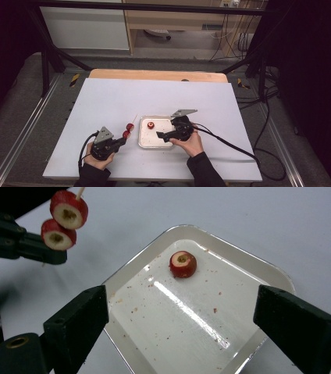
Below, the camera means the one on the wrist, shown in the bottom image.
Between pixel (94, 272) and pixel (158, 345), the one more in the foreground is pixel (158, 345).
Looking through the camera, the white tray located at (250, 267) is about 17 centimeters away.
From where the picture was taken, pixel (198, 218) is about 24 centimeters away.
